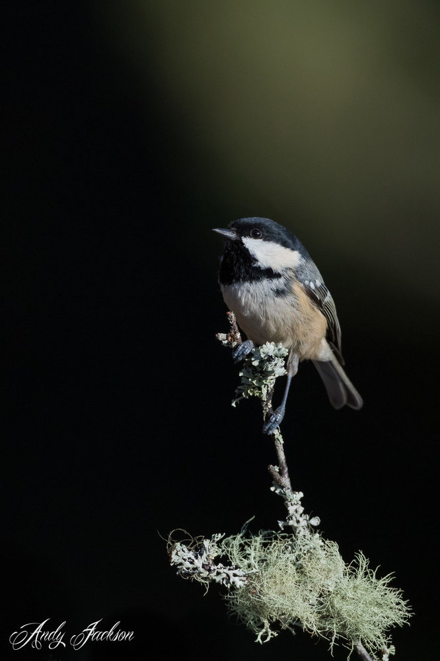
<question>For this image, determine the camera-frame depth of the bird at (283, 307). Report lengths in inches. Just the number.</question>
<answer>17.5</answer>
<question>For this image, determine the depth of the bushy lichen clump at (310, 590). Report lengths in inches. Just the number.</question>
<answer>14.4</answer>
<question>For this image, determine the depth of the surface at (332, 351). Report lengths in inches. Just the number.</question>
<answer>19.8</answer>
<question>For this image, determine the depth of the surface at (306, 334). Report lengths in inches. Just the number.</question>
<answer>18.2</answer>
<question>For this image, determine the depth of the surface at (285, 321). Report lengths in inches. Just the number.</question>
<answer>17.7</answer>
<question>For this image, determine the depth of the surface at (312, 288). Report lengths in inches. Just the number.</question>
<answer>18.2</answer>
